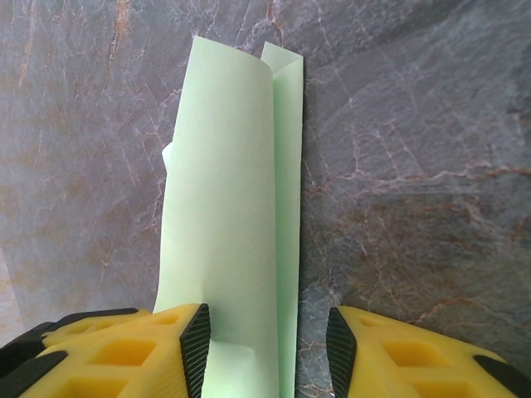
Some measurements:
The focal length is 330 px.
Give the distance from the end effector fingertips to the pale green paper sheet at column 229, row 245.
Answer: 2.4 centimeters
